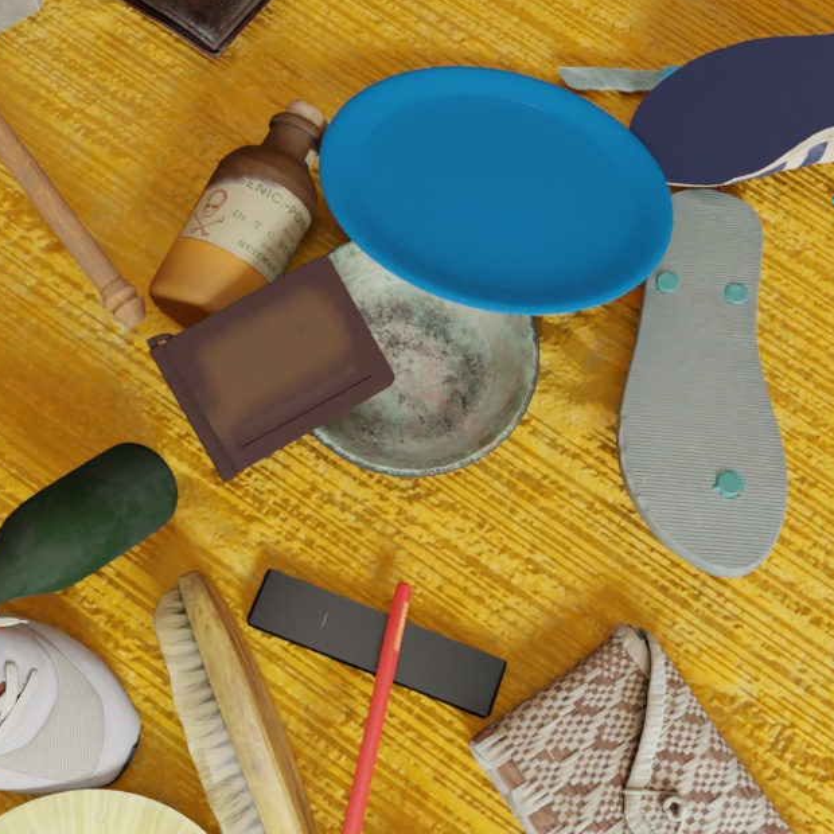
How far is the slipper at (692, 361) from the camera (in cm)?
77.0
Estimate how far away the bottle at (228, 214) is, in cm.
76.4
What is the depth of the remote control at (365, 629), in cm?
71.5
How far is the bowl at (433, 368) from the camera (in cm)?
75.7
